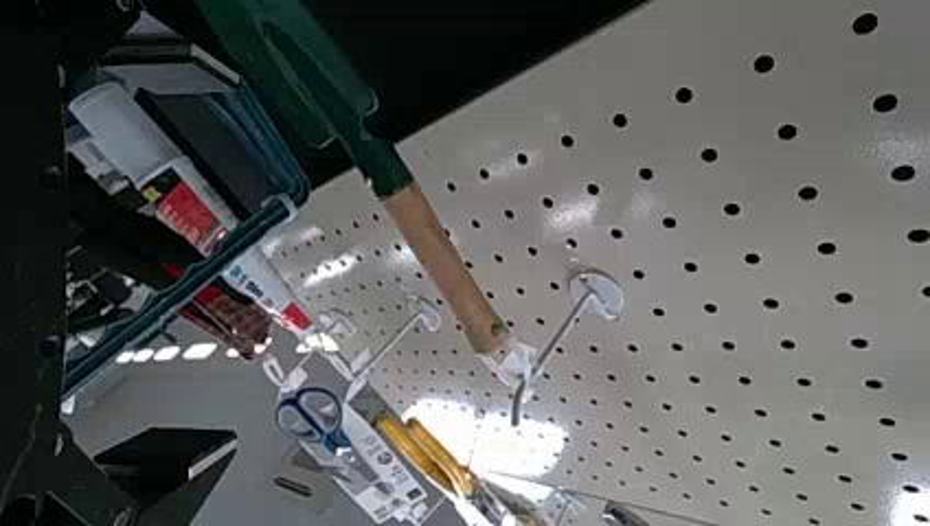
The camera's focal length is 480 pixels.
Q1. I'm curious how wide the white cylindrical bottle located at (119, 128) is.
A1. 0.032 metres

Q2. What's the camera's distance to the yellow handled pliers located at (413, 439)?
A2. 0.386 metres

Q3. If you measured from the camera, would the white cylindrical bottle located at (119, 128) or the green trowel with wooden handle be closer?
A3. The green trowel with wooden handle

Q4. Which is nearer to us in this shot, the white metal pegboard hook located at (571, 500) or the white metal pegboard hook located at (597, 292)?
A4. The white metal pegboard hook located at (597, 292)

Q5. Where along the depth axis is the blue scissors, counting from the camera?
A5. 0.517 metres

